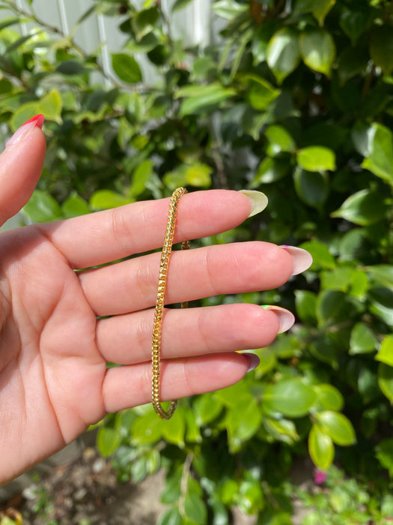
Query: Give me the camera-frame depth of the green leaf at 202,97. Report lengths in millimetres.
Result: 525 mm.
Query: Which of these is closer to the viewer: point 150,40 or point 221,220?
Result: Point 221,220.
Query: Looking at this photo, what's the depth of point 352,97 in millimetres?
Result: 524 mm.
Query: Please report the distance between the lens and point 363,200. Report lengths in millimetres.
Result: 507 mm.
